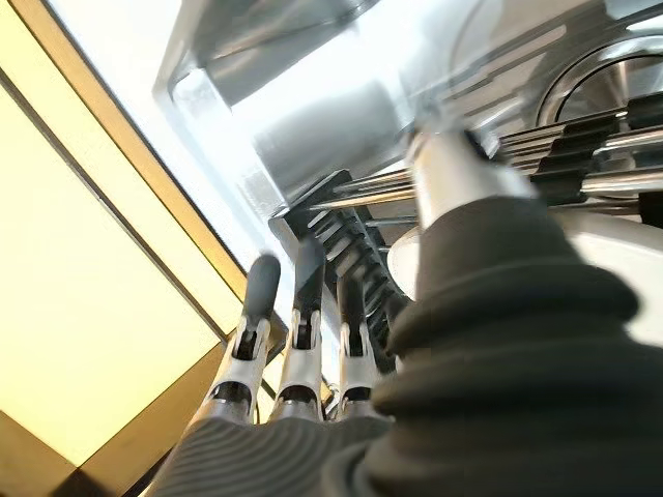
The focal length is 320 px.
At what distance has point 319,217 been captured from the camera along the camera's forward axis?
271 millimetres

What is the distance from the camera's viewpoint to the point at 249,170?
10.93 inches

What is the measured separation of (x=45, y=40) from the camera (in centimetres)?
26.7

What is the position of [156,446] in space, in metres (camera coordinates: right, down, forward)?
(-0.173, 0.201, 0.323)

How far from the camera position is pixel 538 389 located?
0.043 meters

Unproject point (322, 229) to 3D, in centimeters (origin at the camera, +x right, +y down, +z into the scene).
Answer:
(-0.2, -2.0, 27.2)

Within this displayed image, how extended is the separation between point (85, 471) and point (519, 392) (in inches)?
17.28

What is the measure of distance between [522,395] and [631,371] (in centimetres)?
1.4

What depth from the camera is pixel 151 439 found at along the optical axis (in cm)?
32.9

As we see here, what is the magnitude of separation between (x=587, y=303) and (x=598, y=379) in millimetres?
11

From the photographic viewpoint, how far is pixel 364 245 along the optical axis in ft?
0.926

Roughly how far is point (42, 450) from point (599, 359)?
450mm

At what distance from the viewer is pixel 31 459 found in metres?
0.296

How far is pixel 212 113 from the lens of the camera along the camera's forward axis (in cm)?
26.0

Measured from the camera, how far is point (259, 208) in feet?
0.927

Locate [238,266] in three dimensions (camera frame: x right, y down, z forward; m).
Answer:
(-0.103, 0.017, 0.375)
